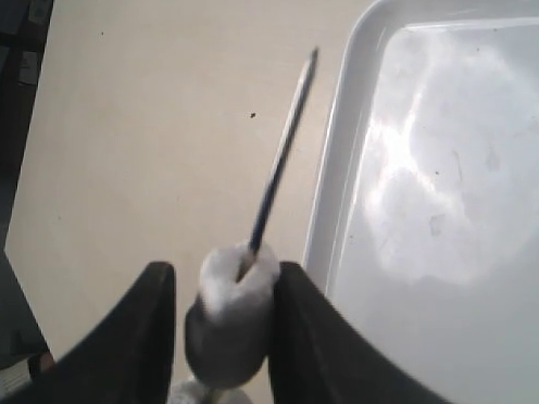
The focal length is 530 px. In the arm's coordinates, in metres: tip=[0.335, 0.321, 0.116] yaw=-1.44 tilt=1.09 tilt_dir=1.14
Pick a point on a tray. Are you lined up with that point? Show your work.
Tray: at (440, 244)
Spot straight below the gripper: (530, 280)
Offset right in the picture ≈ -0.035 m
Offset up in the picture ≈ 0.011 m
Picture right, in the arm's axes = (cos(yaw), sin(yaw)) = (cos(-1.44), sin(-1.44)) = (0.130, -0.991)
Picture up, in the arm's axes = (-sin(yaw), cos(yaw)) = (0.991, 0.130)
Move = offset right · picture right + offset up · picture up = -0.035 · (0.130, -0.991) + 0.011 · (0.991, 0.130) = (0.006, 0.036) m
New position = tip + move = (0.335, 0.321) + (0.006, 0.036) = (0.341, 0.357) m
Length of the move = √(0.006² + 0.036²) = 0.036 m
Lined up (within 0.02 m)? 0.036 ≥ 0.02, so no
